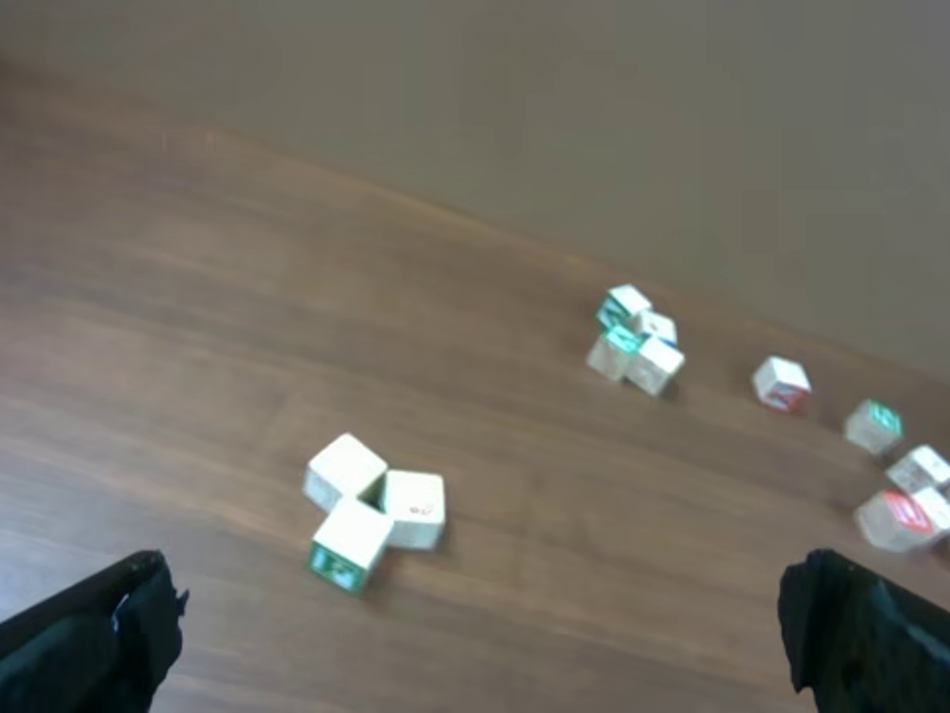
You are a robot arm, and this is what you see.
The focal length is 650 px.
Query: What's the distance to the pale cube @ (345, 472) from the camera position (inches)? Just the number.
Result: 13.3
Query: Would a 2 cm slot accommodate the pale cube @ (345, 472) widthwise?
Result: No.
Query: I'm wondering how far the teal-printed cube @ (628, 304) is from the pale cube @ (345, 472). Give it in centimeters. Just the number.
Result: 29.2
